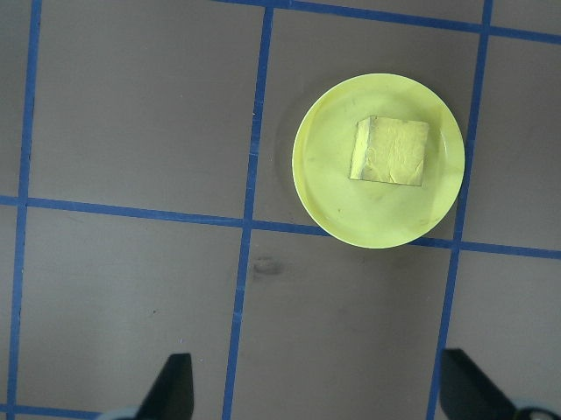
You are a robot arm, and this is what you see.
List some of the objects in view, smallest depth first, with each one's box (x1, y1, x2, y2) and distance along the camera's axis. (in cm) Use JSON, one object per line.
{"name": "yellow cube", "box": [349, 116, 430, 186], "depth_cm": 38.4}
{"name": "yellow plate", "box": [292, 74, 465, 248], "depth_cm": 44.8}

